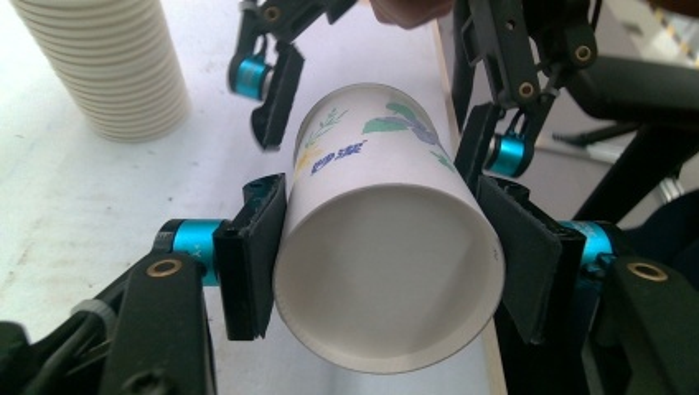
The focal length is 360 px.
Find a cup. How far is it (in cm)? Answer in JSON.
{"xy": [389, 272], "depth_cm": 8.4}
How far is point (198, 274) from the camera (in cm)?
6.9
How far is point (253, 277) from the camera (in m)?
0.077
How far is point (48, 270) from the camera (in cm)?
19.6
